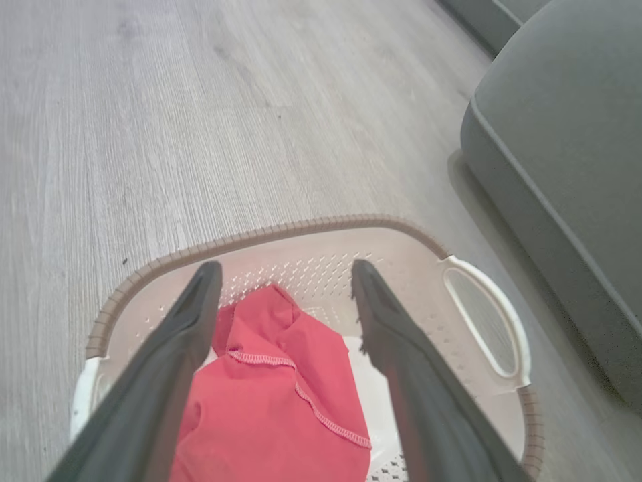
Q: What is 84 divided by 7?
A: It is 12.
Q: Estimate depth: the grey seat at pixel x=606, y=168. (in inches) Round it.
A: 16
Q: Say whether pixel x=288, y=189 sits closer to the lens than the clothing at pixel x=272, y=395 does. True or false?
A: False.
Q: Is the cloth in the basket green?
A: No, the cloth in the basket is red, not green.
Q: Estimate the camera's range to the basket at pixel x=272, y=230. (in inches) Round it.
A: 11
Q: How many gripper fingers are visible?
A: Two gripper fingers are visible.
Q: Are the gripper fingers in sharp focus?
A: No, the gripper fingers look blurry.
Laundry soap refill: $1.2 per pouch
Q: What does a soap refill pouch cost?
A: A soap refill pouch costs $1.2.
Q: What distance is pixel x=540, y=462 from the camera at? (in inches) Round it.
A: 9
